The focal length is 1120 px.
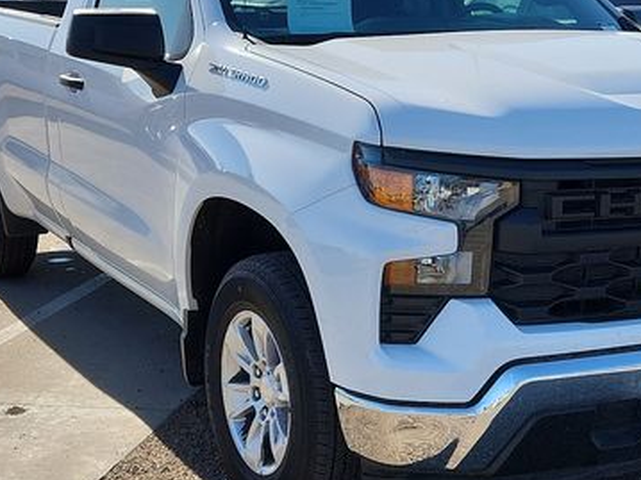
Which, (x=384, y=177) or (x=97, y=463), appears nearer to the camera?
(x=384, y=177)

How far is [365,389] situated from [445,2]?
1981mm

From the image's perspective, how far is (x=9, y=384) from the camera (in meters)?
4.90

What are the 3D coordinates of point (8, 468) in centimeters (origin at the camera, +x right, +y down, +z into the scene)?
(-110, 80, 406)

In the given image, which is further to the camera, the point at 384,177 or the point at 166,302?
the point at 166,302

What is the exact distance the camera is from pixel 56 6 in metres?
7.00

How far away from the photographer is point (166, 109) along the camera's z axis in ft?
12.7

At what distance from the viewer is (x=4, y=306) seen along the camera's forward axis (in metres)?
6.05

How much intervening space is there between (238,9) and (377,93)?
42.7 inches

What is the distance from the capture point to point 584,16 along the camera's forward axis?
14.5 feet

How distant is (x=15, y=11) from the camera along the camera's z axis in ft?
19.2

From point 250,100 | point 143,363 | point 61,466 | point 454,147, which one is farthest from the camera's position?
point 143,363

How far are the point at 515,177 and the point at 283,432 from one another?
113 cm

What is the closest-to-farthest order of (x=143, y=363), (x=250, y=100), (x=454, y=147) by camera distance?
(x=454, y=147)
(x=250, y=100)
(x=143, y=363)

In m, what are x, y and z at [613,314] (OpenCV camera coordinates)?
(0.77, 0.20, 2.89)

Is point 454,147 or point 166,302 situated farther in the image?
point 166,302

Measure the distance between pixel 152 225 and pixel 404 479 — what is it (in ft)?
5.05

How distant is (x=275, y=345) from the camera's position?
10.8 ft

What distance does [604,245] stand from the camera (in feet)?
9.26

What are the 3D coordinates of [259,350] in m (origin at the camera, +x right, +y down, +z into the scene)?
(-0.18, 0.34, 3.44)

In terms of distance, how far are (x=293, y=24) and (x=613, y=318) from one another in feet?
5.35

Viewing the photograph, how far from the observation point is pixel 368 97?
2955 millimetres

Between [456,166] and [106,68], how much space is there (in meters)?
2.01
